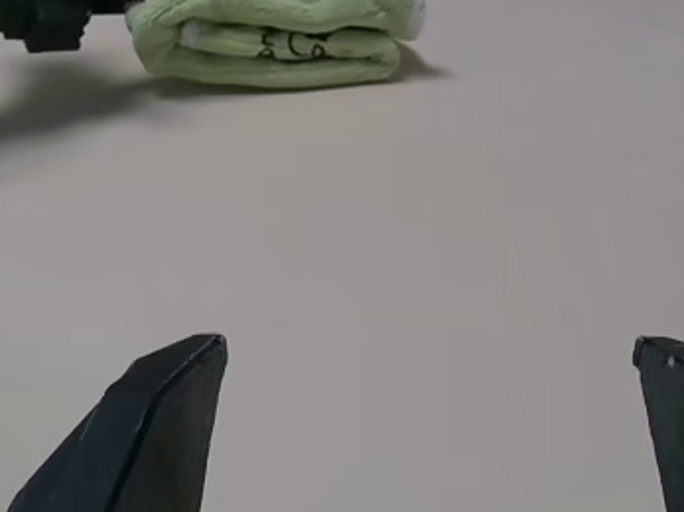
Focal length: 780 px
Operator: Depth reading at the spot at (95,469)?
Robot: 89 mm.
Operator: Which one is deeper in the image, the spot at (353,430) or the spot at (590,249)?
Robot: The spot at (590,249).
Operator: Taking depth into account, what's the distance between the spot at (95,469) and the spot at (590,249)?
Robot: 270 mm.
